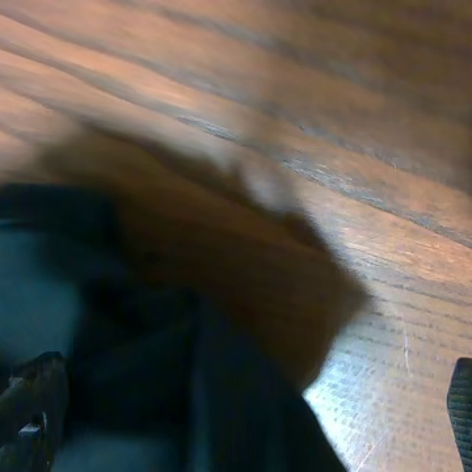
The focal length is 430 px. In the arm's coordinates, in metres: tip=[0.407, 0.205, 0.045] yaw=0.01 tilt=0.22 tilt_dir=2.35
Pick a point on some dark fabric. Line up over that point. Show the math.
Dark fabric: pixel (13, 287)
Going straight down, the gripper lands at: (283, 292)
Offset right in the picture ≈ -0.076 m
Offset up in the picture ≈ 0.011 m
Picture right, in the arm's axes = (cos(yaw), sin(yaw)) = (cos(0.01), sin(0.01)) = (1.000, 0.010)
Picture up, in the arm's axes = (-sin(yaw), cos(yaw)) = (-0.010, 1.000)
Move = offset right × picture right + offset up × picture up = -0.076 × (1.000, 0.010) + 0.011 × (-0.010, 1.000) = (-0.076, 0.010) m
New position = tip + move = (0.407, 0.205) + (-0.076, 0.010) = (0.331, 0.215) m
Distance to move = √((-0.076)² + 0.010²) = 0.077 m
Lined up before moving (within 0.02 m)? 0.077 ≥ 0.02, so no
